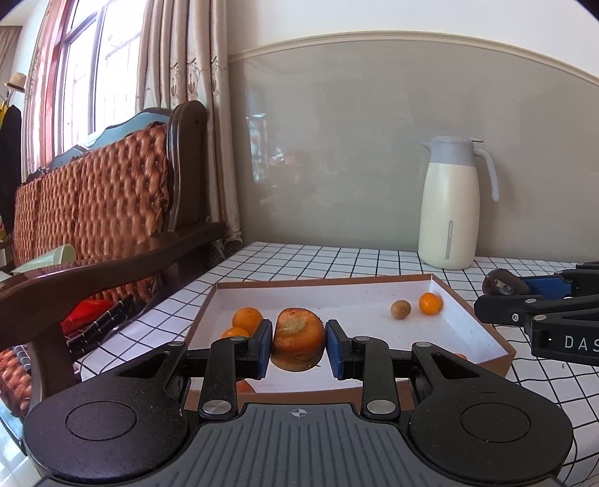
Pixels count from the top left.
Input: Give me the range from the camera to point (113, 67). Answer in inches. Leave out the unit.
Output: 36.6
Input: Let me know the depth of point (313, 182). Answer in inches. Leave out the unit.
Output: 27.7
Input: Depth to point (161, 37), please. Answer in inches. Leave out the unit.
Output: 23.0
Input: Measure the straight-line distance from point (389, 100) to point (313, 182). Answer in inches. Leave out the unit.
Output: 11.4
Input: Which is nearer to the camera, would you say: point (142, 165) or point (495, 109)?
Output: point (495, 109)
